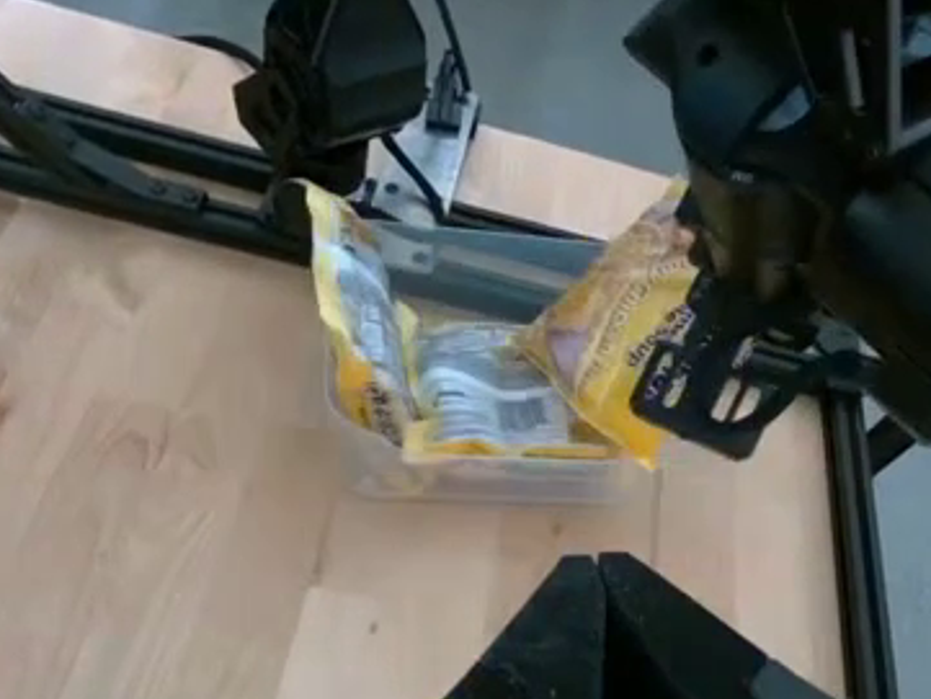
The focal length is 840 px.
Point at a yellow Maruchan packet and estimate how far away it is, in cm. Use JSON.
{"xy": [370, 323], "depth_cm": 39.5}
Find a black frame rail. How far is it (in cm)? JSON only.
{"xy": [73, 153], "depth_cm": 48.7}
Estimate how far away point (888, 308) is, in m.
0.23
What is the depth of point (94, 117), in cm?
53.5
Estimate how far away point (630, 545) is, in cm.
48.2
